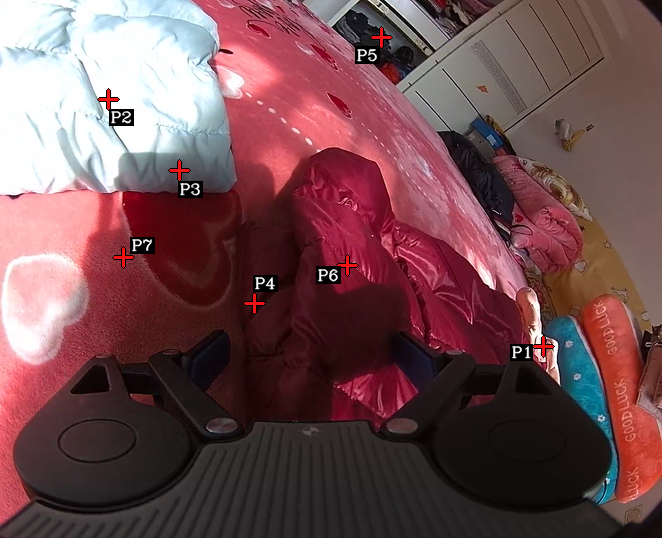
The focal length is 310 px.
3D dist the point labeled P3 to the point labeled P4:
7.4 cm
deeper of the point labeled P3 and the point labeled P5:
The point labeled P5
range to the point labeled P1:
51.5 cm
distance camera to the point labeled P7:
11.7 cm
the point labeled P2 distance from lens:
10.2 cm
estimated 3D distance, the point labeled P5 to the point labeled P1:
225.8 cm
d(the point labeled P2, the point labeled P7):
7.4 cm
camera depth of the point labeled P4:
13.9 cm
